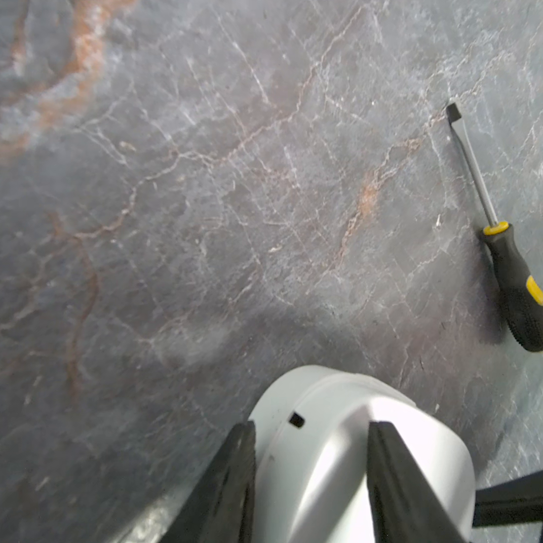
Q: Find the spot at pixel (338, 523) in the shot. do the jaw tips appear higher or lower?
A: higher
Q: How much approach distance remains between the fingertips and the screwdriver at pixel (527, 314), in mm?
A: 103
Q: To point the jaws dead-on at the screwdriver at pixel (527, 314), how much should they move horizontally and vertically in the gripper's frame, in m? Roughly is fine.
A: right by 0.14, then down by 0.03
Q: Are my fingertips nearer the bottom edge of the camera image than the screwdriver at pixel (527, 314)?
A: yes
